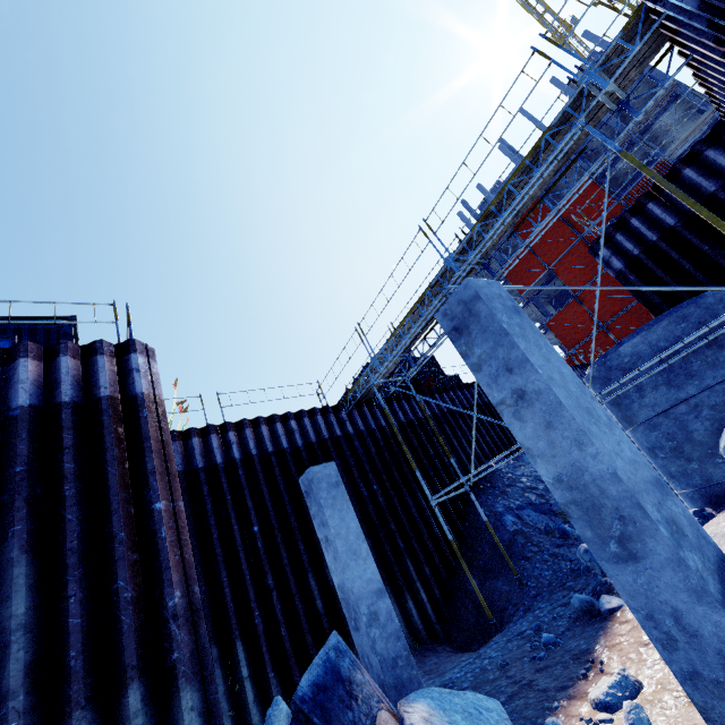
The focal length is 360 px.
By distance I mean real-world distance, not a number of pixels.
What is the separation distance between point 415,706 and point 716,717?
2478 millimetres

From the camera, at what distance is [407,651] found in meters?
6.00

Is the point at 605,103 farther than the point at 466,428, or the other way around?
the point at 466,428

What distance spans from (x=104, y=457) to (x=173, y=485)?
109 centimetres

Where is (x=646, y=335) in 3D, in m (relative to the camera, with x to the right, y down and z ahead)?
(5.90, -0.55, 7.54)

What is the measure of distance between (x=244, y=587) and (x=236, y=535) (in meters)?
1.19

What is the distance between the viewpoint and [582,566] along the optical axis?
856 cm

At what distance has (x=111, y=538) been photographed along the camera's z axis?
4949 millimetres

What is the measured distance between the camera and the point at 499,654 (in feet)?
23.1

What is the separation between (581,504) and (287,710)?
3.30m

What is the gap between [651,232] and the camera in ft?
33.1

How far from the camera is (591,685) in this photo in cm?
467

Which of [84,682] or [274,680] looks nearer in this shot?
[84,682]

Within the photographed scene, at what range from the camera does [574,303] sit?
118ft

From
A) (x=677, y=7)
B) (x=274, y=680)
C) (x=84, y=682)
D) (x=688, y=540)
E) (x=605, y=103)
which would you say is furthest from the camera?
(x=274, y=680)

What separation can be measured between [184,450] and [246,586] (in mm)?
3900

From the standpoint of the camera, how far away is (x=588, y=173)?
24.8ft

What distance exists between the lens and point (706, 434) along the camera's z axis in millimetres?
6863

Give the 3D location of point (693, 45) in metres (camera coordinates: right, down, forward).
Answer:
(5.31, -5.08, 5.81)

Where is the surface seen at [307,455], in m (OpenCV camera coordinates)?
(-1.76, 2.99, 11.59)

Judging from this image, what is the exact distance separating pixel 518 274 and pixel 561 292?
21.9 feet

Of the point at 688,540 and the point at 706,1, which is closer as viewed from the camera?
the point at 688,540

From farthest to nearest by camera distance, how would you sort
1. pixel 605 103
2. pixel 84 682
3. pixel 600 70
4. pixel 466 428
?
pixel 466 428, pixel 605 103, pixel 600 70, pixel 84 682
